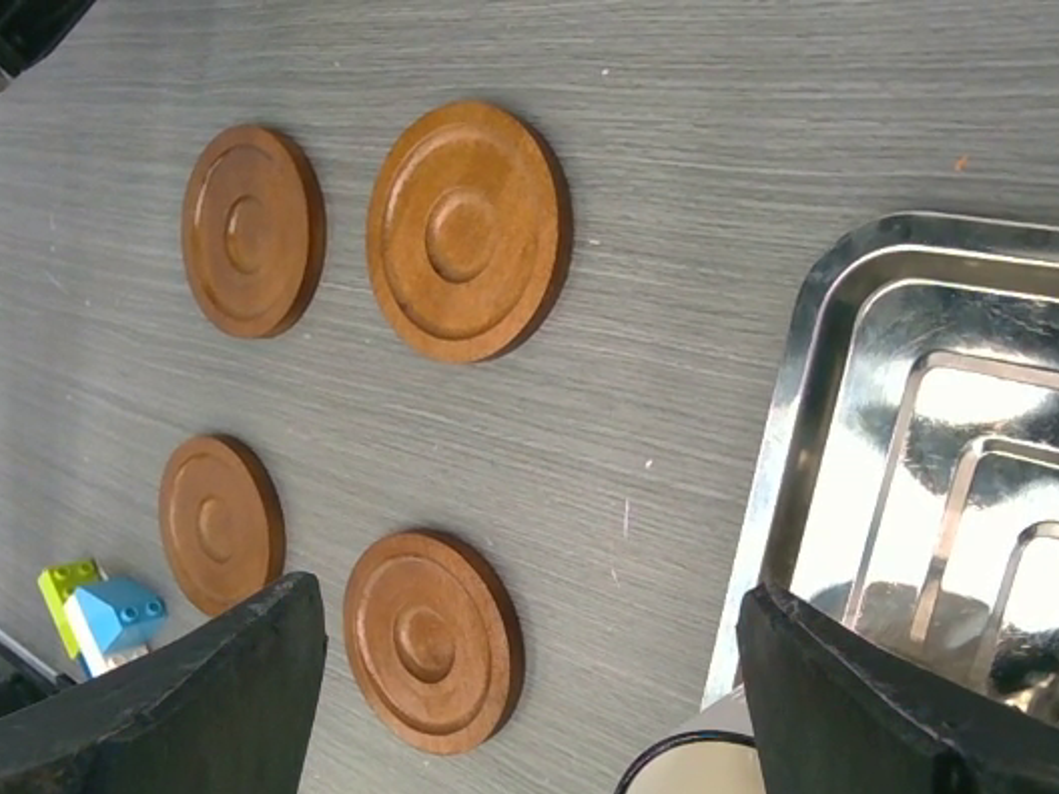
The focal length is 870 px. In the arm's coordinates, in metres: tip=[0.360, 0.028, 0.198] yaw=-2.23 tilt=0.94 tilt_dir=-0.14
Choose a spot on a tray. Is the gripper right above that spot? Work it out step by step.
Tray: pixel (1037, 502)
Where the gripper would land: (835, 501)
Offset right in the picture ≈ 0.063 m
Offset up in the picture ≈ 0.003 m
Picture right, in the arm's axes = (cos(yaw), sin(yaw)) = (cos(-2.23), sin(-2.23)) = (-0.612, -0.790)
Picture up, in the arm's axes = (-sin(yaw), cos(yaw)) = (0.790, -0.612)
Move = offset right × picture right + offset up × picture up = 0.063 × (-0.612, -0.790) + 0.003 × (0.790, -0.612) = (-0.036, -0.052) m
Goal = tip + move = (0.360, 0.028) + (-0.036, -0.052) = (0.324, -0.024) m
Length of the move = √((-0.036)² + (-0.052)²) = 0.063 m
Lined up (within 0.02 m)? 0.063 ≥ 0.02, so no
